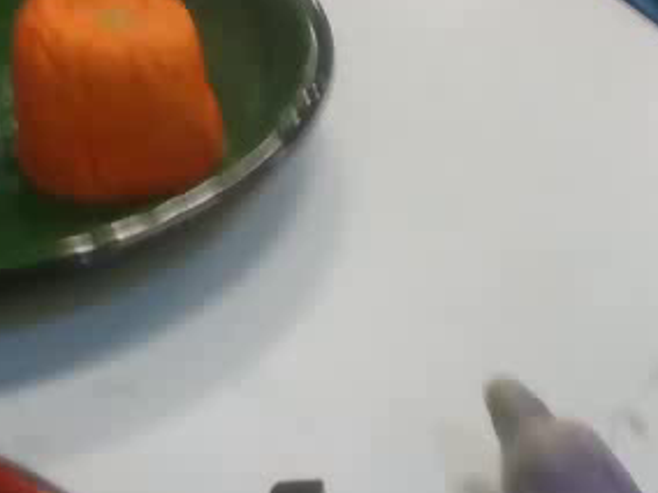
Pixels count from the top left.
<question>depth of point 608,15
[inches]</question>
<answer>The distance between the lens and point 608,15 is 20.3 inches.</answer>
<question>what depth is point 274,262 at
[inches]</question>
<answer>The z-distance from the camera to point 274,262 is 15.9 inches.</answer>
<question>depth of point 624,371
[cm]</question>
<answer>Looking through the camera, point 624,371 is about 36.5 centimetres away.</answer>
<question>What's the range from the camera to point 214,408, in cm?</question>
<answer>Measured from the camera, point 214,408 is 35.7 centimetres away.</answer>
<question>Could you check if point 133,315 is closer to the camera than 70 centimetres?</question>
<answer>yes</answer>
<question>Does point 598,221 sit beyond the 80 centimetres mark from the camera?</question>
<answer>no</answer>
